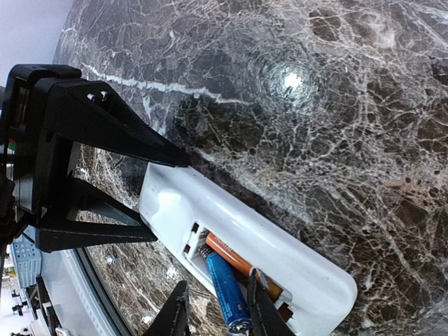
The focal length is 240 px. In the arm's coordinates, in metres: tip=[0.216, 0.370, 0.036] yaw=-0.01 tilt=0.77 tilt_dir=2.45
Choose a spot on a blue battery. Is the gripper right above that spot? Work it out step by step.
Blue battery: at (232, 302)
Where the gripper would land: (218, 290)
Error right in the picture ~ 0.011 m
Error up in the picture ~ -0.001 m
Picture right, in the arm's axes = (cos(yaw), sin(yaw)) = (cos(-0.01), sin(-0.01)) = (1.000, -0.010)
Picture up, in the arm's axes = (-sin(yaw), cos(yaw)) = (0.010, 1.000)
Move = error right * picture right + error up * picture up = 0.011 * (1.000, -0.010) + (-0.001) * (0.010, 1.000) = (0.011, -0.001) m
Target = tip + move = (0.216, 0.370) + (0.011, -0.001) = (0.227, 0.369) m
Length of the move = sqrt(0.011**2 + (-0.001)**2) = 0.011 m
Lined up (within 0.02 m)? 0.011 < 0.02, so yes
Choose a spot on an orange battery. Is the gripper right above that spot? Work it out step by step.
Orange battery: at (213, 241)
Where the gripper would land: (218, 290)
Error right in the picture ~ -0.008 m
Error up in the picture ~ 0.018 m
Picture right, in the arm's axes = (cos(yaw), sin(yaw)) = (cos(-0.01), sin(-0.01)) = (1.000, -0.010)
Picture up, in the arm's axes = (-sin(yaw), cos(yaw)) = (0.010, 1.000)
Move = error right * picture right + error up * picture up = -0.008 * (1.000, -0.010) + 0.018 * (0.010, 1.000) = (-0.008, 0.018) m
Target = tip + move = (0.216, 0.370) + (-0.008, 0.018) = (0.208, 0.388) m
Length of the move = sqrt((-0.008)**2 + 0.018**2) = 0.01970 m
Lined up (within 0.02 m)? 0.01970 < 0.02, so yes
